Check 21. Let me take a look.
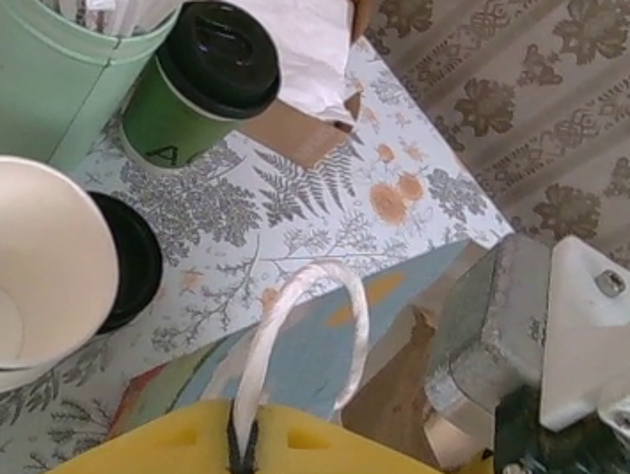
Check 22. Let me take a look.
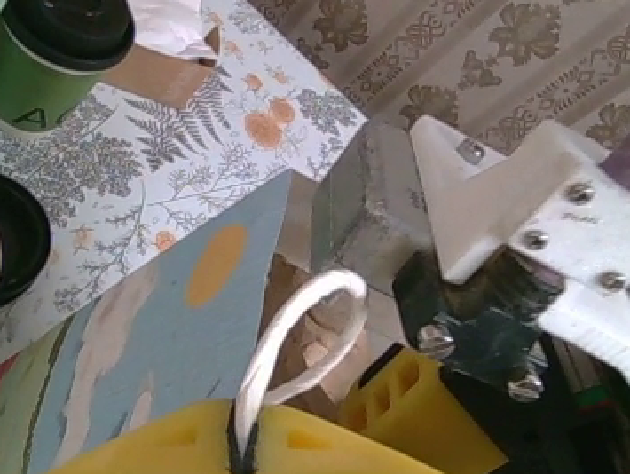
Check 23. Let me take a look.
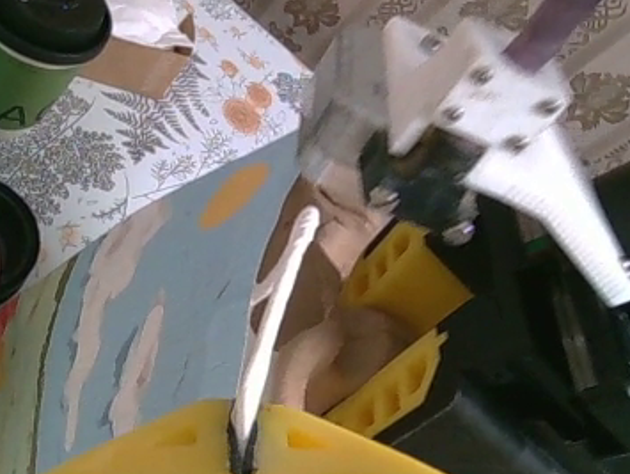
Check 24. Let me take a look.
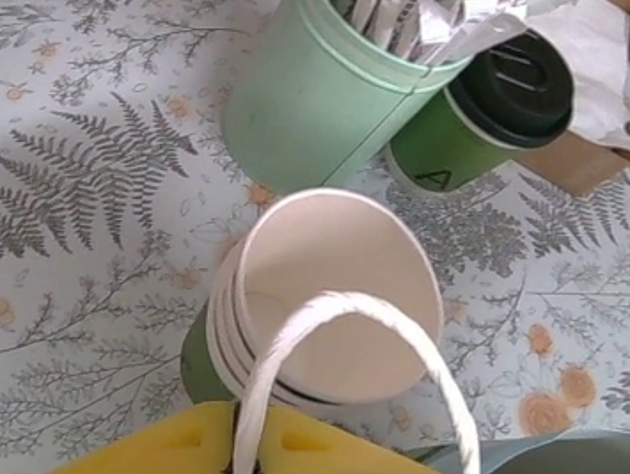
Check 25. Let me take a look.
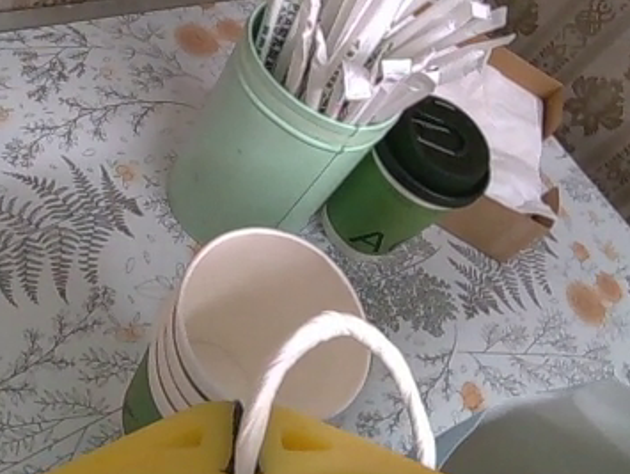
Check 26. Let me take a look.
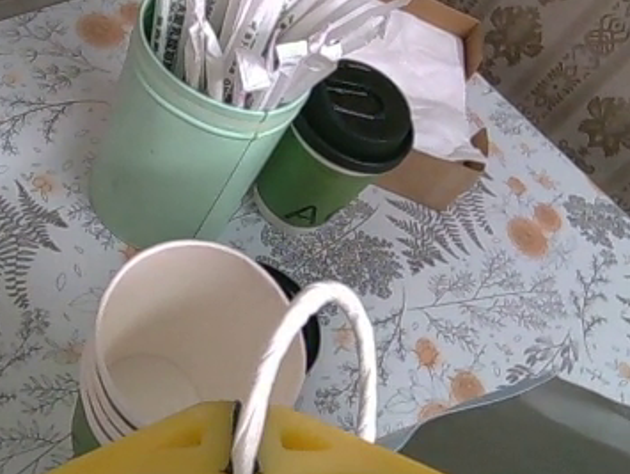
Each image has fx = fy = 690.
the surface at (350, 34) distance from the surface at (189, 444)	29.6cm
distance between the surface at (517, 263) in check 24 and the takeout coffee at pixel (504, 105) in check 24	15.6cm
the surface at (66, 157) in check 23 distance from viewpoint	49.8cm
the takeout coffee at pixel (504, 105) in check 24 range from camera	41.3cm
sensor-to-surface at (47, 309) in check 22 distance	43.9cm
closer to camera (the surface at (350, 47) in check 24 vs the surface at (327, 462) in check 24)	The surface at (327, 462) in check 24
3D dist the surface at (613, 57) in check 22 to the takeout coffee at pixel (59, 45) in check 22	52.7cm
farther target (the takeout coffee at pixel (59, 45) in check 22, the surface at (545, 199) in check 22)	The takeout coffee at pixel (59, 45) in check 22
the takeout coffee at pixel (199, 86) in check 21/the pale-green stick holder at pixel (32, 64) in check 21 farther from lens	The takeout coffee
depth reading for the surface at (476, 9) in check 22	70.6cm
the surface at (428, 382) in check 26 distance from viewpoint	51.2cm
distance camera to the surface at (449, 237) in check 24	51.6cm
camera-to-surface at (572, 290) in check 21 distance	14.6cm
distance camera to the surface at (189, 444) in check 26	8.1cm
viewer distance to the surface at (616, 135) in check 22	72.9cm
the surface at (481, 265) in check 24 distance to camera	51.7cm
